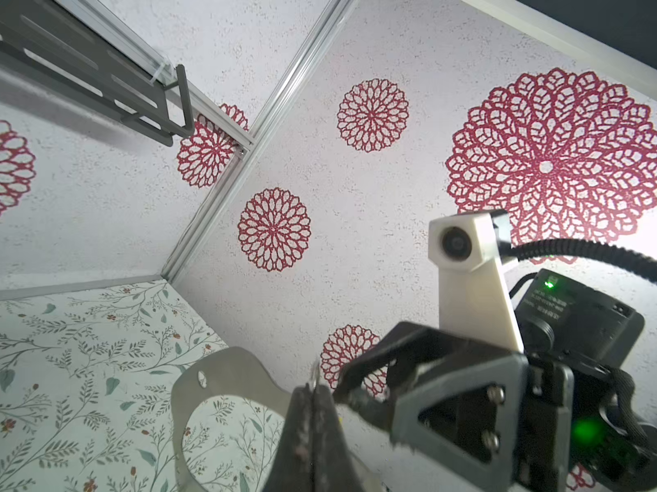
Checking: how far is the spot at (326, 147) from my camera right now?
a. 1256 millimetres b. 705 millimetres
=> b
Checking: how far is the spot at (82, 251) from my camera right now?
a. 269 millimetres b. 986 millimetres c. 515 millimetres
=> c
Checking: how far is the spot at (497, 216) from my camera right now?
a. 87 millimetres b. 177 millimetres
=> b
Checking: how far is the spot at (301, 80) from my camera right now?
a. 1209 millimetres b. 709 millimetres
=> b
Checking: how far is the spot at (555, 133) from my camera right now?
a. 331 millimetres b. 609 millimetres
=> b
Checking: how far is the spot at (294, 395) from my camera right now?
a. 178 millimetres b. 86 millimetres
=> b
